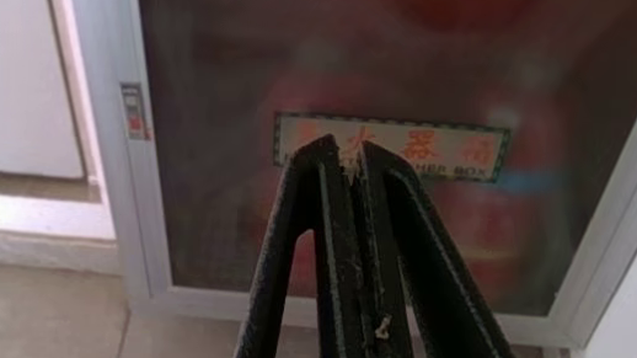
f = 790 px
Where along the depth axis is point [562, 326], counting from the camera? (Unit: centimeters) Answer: Approximately 118 centimeters.
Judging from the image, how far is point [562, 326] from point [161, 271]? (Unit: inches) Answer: Approximately 23 inches.
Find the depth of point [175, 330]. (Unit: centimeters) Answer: Approximately 136 centimeters.
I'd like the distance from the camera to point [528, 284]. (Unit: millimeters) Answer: Approximately 1121 millimeters.
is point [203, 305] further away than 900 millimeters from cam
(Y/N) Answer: Y.
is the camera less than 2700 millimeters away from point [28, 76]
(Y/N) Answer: Y.
